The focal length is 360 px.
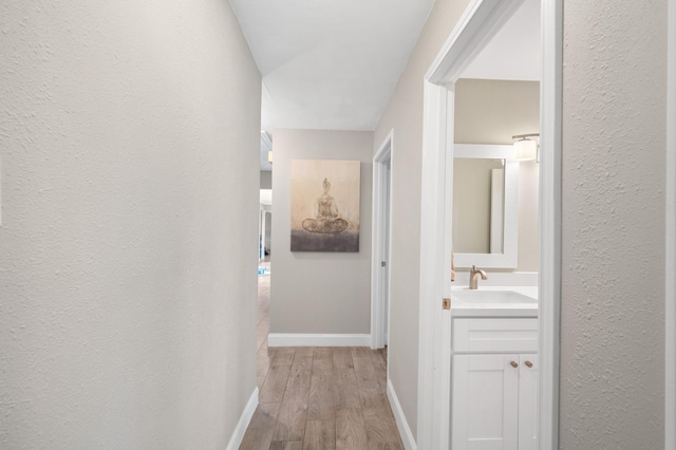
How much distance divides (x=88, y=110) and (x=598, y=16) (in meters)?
1.02

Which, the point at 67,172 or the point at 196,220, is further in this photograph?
the point at 196,220

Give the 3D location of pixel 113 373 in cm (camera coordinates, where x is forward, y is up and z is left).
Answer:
(84, -35, 53)

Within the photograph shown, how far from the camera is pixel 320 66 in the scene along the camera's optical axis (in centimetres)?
245

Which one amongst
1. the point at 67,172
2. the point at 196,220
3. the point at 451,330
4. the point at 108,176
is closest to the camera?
the point at 67,172

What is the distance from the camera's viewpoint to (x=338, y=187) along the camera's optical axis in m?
3.86

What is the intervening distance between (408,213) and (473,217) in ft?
2.29

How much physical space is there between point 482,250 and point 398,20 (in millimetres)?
1636

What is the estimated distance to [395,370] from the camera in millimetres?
2533

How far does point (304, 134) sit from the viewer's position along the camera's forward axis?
3906 millimetres

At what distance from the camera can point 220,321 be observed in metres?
1.71

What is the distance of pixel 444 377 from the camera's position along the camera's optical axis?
5.77 feet

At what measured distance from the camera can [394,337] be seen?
8.43ft

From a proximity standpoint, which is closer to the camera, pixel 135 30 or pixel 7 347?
pixel 7 347

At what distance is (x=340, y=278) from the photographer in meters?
3.91

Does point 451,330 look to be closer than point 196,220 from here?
No

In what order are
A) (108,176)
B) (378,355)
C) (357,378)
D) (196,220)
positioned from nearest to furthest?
(108,176)
(196,220)
(357,378)
(378,355)

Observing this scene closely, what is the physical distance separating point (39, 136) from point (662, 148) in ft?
3.34

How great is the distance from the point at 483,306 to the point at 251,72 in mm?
1974

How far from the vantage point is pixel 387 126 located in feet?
10.2

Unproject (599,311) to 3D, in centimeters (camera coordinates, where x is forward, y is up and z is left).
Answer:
(68, -16, -49)

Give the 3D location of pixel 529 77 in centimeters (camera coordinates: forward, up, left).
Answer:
(253, 104, -136)

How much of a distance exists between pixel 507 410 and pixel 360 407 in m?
1.06
